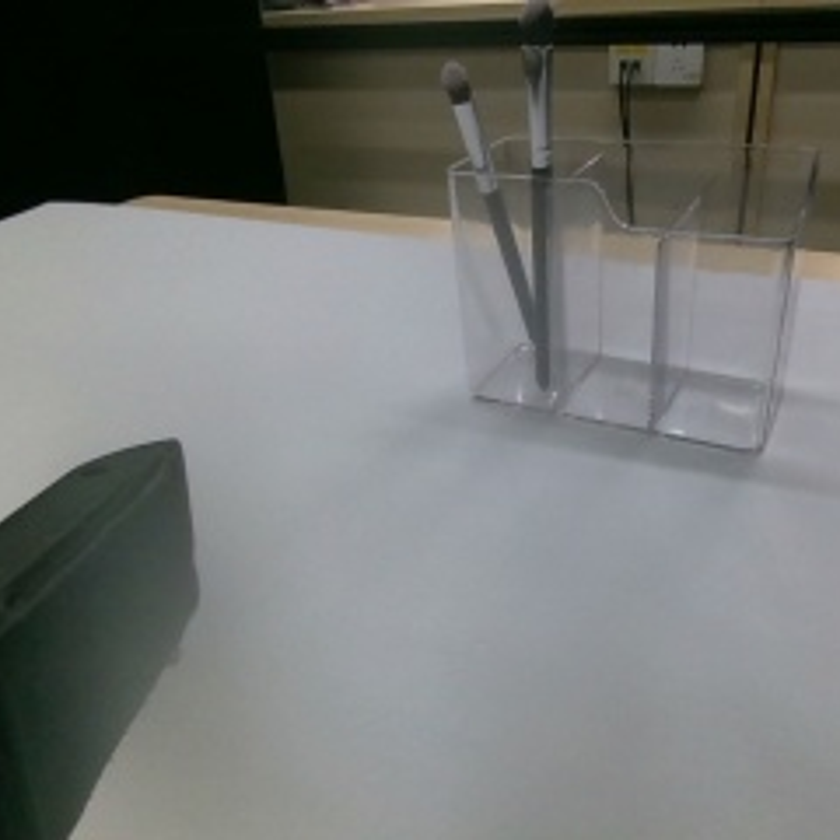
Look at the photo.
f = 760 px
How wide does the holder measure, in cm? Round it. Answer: 13 cm wide.
